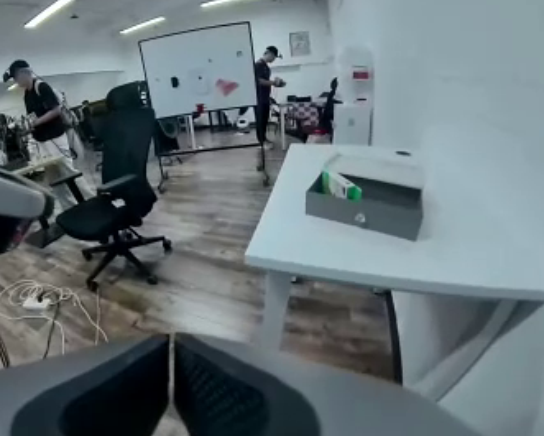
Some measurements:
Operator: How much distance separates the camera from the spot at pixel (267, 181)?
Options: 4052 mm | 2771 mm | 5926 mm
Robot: 2771 mm
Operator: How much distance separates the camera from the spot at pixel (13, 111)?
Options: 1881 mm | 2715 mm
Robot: 2715 mm
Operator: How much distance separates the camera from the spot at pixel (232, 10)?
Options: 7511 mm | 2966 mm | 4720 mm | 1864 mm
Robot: 4720 mm
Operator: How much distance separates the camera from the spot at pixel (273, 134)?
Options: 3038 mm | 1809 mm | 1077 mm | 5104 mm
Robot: 5104 mm
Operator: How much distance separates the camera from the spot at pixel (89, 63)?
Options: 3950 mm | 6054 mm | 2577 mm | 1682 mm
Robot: 3950 mm
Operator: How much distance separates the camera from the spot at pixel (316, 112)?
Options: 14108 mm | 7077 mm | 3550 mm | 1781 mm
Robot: 3550 mm
